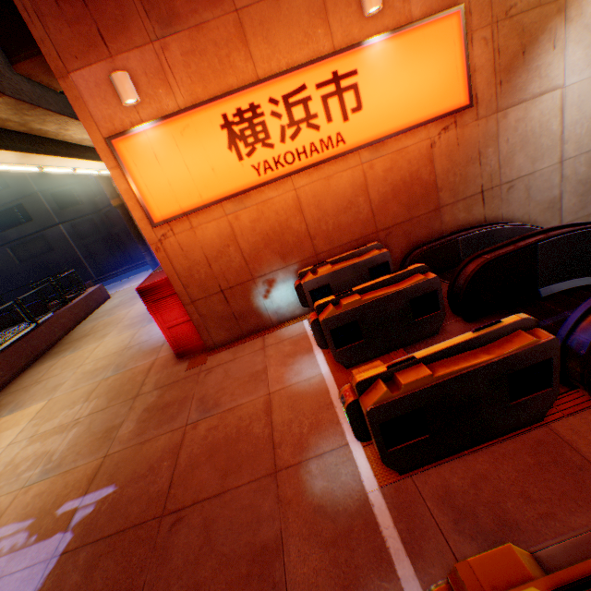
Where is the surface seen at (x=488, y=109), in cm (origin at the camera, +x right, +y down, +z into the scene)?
(399, -385, 612)

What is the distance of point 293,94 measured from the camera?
17.6ft

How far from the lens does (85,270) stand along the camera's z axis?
29500mm

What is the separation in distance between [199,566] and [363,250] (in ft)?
18.3

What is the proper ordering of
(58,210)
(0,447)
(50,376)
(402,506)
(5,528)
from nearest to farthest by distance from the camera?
(402,506) < (5,528) < (0,447) < (50,376) < (58,210)

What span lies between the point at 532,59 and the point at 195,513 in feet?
32.0

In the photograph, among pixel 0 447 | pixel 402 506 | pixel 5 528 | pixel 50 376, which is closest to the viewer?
pixel 402 506

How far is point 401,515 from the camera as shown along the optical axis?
286 centimetres

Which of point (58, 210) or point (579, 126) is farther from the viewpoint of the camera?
point (58, 210)

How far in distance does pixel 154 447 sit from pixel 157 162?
4999mm

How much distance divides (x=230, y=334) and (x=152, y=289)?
2.02m

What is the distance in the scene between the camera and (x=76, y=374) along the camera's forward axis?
875 cm

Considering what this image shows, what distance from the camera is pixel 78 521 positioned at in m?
4.07

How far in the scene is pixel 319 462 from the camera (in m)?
3.64

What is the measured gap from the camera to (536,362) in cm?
292

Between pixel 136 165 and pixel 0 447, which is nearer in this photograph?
pixel 136 165

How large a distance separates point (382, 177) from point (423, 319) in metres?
3.28

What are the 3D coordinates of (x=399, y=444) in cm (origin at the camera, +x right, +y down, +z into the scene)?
(107, 154, 304)

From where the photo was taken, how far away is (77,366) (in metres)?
9.33

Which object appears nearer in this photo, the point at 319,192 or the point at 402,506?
the point at 402,506

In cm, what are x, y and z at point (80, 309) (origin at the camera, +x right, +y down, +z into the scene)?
(-1051, 70, 1447)

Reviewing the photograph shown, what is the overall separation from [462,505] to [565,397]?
1.78 meters

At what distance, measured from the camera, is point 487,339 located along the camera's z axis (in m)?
2.94
